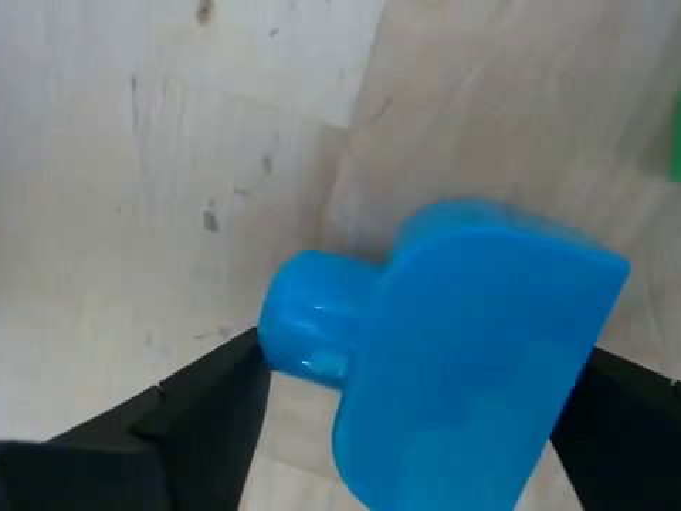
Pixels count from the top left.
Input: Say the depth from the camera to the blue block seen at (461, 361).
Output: about 7.7 cm
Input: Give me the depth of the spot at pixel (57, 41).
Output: about 10.6 cm
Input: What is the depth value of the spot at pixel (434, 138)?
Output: about 9.9 cm
